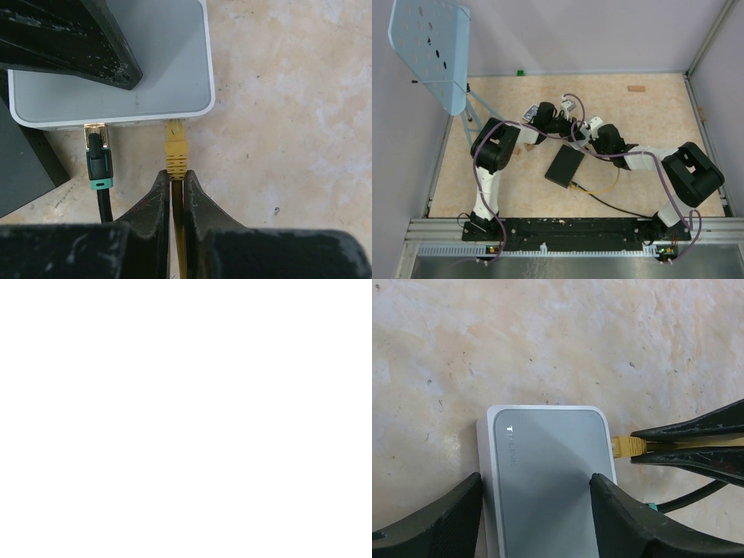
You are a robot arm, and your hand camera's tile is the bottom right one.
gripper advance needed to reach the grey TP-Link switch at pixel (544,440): 1.4cm
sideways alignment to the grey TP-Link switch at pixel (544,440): 0.3cm right
